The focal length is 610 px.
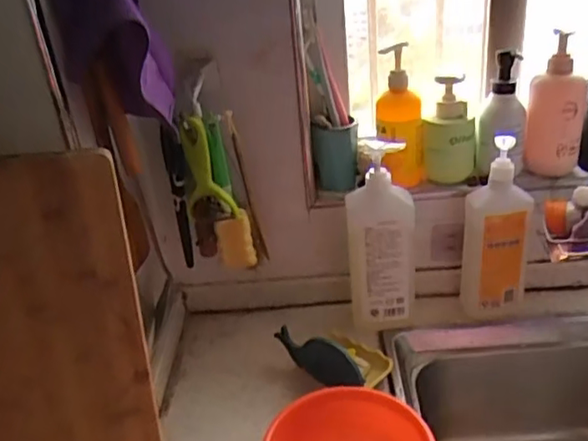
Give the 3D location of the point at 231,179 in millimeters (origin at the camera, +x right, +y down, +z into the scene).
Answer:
(-82, -54, 795)

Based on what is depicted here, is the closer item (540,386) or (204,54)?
(204,54)

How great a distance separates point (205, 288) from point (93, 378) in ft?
1.206

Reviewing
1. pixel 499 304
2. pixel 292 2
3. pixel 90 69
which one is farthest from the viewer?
pixel 499 304

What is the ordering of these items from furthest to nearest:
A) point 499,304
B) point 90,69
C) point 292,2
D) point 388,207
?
point 499,304, point 388,207, point 292,2, point 90,69

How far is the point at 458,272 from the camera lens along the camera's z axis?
0.975 m

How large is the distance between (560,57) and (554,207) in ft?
0.715

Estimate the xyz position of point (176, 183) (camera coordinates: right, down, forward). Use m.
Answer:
(-0.150, -0.048, 0.774)

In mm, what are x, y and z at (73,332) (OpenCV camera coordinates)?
(-210, 107, 577)

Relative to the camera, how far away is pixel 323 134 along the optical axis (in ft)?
2.863

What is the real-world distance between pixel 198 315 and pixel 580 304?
0.604 metres

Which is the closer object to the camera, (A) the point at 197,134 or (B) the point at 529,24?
(A) the point at 197,134

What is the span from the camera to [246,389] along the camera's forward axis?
84.3cm

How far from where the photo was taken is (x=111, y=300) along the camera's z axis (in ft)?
1.887

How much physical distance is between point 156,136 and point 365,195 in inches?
11.35

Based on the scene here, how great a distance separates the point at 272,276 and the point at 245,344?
11.6 centimetres

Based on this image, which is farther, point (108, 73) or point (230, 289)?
point (230, 289)

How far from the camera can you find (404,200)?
2.742ft

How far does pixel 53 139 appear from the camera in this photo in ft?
2.024

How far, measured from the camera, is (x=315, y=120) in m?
0.853

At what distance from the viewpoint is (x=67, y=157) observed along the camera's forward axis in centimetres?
52.2

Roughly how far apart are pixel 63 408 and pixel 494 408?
63.1 centimetres

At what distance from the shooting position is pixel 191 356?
0.907 meters
